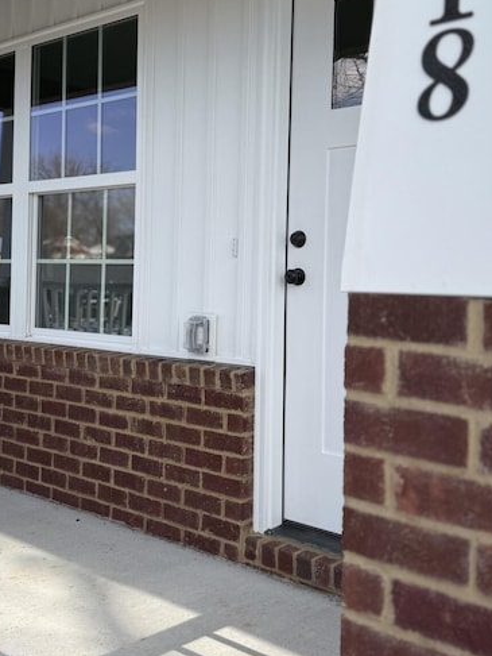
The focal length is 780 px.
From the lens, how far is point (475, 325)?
1.16 metres

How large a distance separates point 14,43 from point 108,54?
80 cm

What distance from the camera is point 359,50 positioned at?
9.72ft

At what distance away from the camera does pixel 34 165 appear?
430 centimetres

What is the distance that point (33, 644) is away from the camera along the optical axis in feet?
7.84

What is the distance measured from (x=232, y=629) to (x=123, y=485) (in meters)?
1.16

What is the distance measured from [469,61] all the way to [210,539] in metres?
2.49

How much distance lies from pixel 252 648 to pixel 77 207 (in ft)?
8.05

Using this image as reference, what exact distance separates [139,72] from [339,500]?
2117mm

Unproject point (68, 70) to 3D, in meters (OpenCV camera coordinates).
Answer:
(-0.96, -1.38, 4.08)

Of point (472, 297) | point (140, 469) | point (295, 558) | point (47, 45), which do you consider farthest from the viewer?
point (47, 45)

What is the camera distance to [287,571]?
298 cm

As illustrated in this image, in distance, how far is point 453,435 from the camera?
46.5 inches

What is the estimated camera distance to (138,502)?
352cm

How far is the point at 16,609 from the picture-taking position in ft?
8.62

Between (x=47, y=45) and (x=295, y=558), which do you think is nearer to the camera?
(x=295, y=558)

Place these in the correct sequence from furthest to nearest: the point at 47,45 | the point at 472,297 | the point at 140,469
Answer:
the point at 47,45, the point at 140,469, the point at 472,297

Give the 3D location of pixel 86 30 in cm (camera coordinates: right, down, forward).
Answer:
(-83, -155, 394)

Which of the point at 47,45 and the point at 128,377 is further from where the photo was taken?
the point at 47,45

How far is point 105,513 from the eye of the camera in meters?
3.66

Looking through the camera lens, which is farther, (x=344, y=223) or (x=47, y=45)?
(x=47, y=45)

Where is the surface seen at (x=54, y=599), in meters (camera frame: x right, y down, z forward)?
(-0.65, 0.92, 2.72)

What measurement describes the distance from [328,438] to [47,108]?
7.95ft
